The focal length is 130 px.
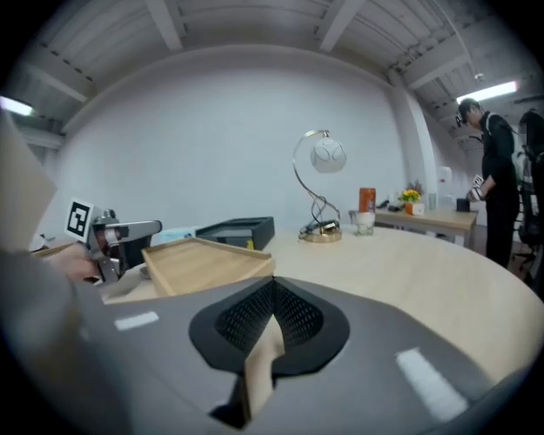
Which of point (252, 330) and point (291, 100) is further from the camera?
point (291, 100)

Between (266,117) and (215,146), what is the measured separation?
0.499 metres

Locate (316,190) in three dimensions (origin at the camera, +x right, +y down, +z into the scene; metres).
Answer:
(0.394, -0.235, 1.119)

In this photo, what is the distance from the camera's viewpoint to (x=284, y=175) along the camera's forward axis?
1.061 meters

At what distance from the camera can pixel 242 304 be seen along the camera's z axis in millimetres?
73

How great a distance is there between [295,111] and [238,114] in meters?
0.507

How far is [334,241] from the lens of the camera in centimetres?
40.6

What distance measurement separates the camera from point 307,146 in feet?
3.467

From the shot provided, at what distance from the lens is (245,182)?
1013 mm

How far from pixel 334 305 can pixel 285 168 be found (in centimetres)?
109.5

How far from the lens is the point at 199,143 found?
35.19 inches

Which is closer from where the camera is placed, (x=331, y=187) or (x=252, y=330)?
(x=252, y=330)

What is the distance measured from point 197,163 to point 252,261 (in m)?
1.048

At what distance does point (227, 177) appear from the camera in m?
0.983

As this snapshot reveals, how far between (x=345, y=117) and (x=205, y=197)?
61.70 inches

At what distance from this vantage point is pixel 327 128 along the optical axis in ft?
3.453

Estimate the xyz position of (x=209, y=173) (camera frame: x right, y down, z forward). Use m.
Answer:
(-0.495, -0.346, 0.952)

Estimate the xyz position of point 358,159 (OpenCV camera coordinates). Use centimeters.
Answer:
(88.2, -59.0, 113.6)

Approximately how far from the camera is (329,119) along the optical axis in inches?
41.09

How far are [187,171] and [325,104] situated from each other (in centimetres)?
143.6
